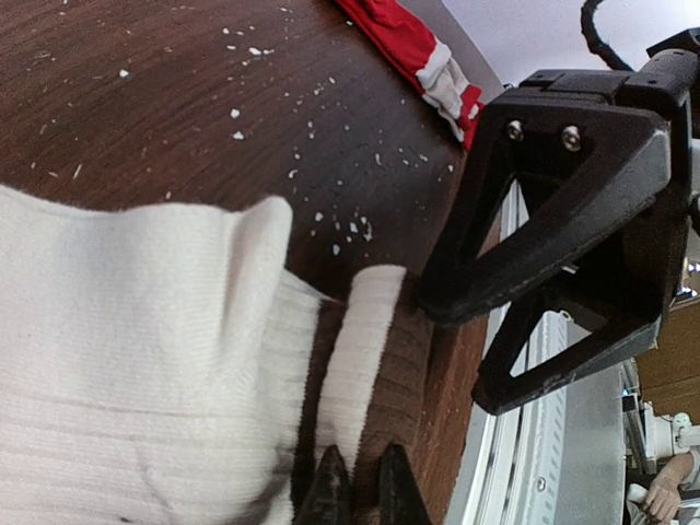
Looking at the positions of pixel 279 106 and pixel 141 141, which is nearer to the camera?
pixel 141 141

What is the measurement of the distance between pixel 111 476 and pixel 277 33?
0.177m

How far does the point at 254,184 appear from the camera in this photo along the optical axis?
0.114 meters

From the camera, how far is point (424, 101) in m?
0.236

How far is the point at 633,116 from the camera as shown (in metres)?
0.068

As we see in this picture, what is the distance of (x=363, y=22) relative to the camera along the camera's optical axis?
201mm

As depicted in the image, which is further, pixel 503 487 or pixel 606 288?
pixel 503 487

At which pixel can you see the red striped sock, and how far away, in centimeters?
(422, 50), 23.9 centimeters

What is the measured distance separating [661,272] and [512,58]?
587 millimetres

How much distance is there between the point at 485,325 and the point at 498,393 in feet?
0.267

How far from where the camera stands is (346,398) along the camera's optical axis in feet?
0.286

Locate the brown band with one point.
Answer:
[398,372]

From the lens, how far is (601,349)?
112mm

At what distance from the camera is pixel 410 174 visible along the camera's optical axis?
18.7 centimetres

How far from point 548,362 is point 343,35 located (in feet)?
0.660

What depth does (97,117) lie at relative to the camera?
0.079 m

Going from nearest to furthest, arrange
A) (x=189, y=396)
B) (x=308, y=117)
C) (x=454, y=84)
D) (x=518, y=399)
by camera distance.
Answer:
(x=189, y=396), (x=518, y=399), (x=308, y=117), (x=454, y=84)

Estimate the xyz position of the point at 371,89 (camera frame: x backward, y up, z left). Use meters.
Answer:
(-0.187, 0.102, -0.006)

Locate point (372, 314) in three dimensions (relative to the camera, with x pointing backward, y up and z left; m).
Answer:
(-0.096, -0.011, -0.003)
